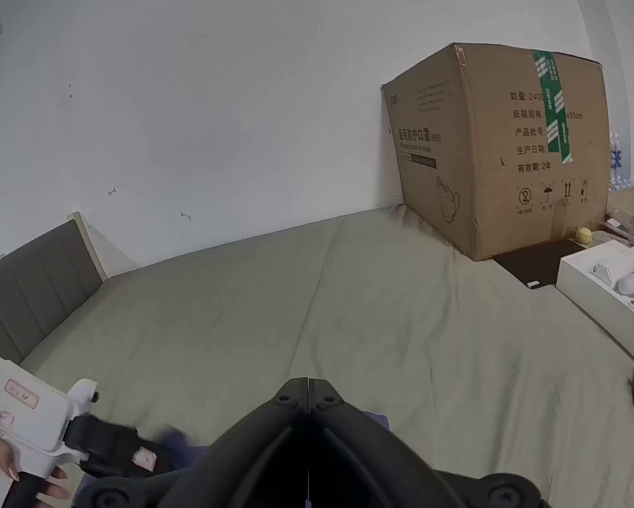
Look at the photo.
From where this photo was taken, how far away is pixel 68,224? Answer: 1013 millimeters.
Estimate how far from the lens pixel 260,209 is. Answer: 1165 millimeters.
How far into the scene is pixel 94,244, counting from the camera? Answer: 1168 millimeters.
